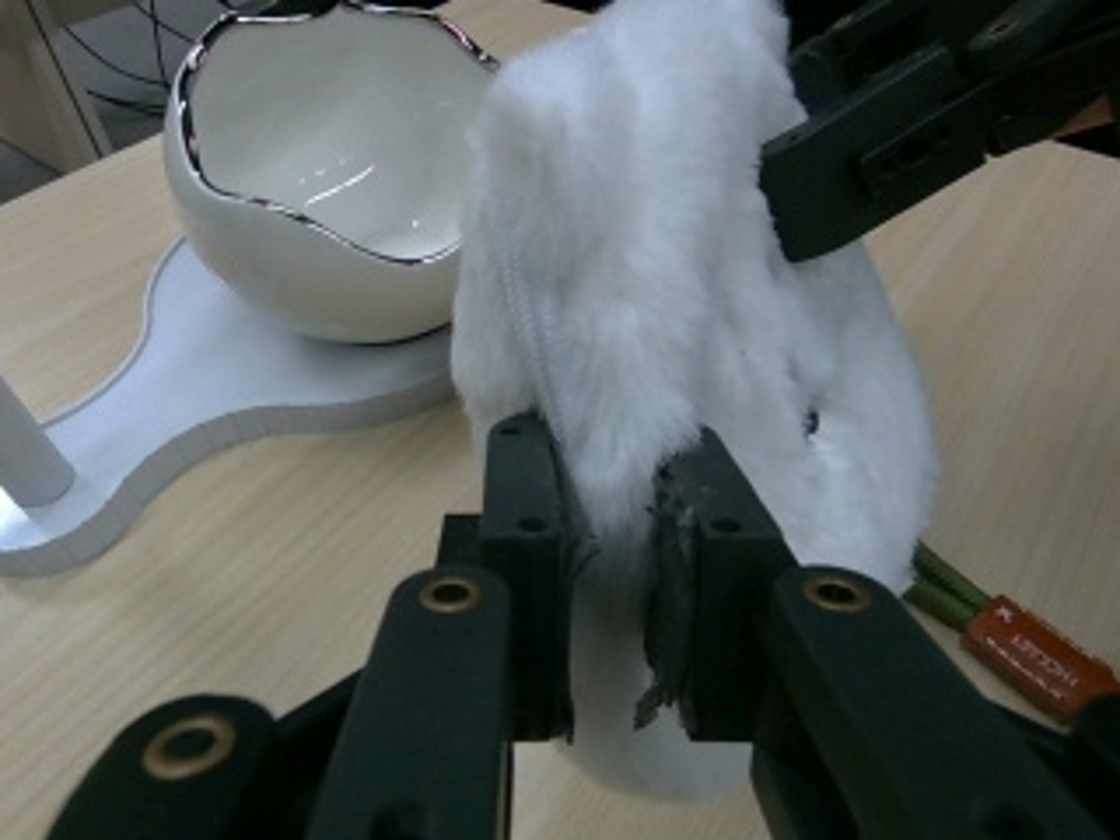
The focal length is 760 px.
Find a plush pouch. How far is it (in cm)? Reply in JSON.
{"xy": [670, 264], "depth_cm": 9.8}
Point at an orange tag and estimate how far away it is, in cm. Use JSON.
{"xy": [1041, 652], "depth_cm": 21.2}
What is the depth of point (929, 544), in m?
0.250
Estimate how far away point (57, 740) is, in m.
0.210
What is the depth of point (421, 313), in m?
0.262
